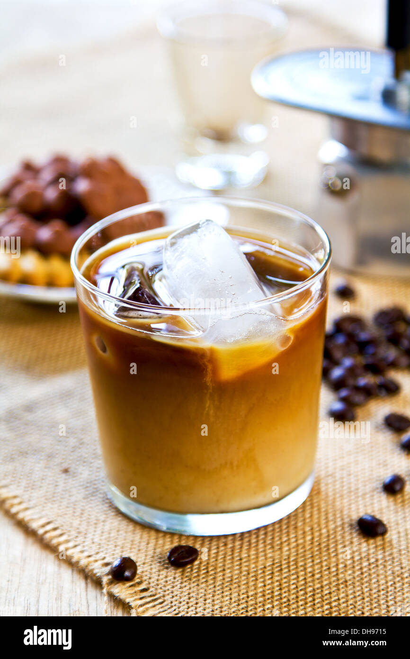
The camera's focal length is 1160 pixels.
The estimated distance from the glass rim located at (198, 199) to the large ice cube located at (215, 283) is 0.051 meters.
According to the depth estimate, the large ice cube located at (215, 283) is 0.349 meters from the camera.
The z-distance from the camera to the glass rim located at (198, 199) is 0.390 meters.
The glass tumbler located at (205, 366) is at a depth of 0.342 meters.
